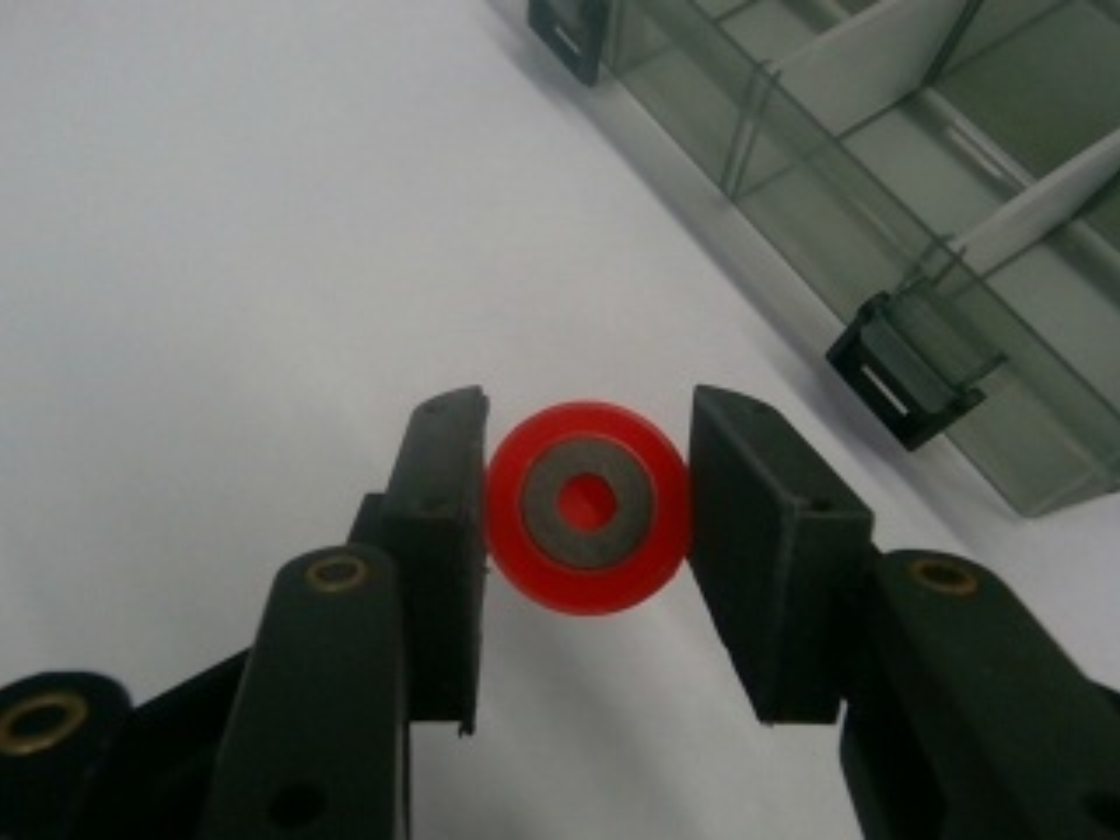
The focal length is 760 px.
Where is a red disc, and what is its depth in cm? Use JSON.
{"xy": [575, 589], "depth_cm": 8.7}
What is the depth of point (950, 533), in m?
0.153
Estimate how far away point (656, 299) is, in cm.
17.6
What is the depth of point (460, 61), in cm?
20.4
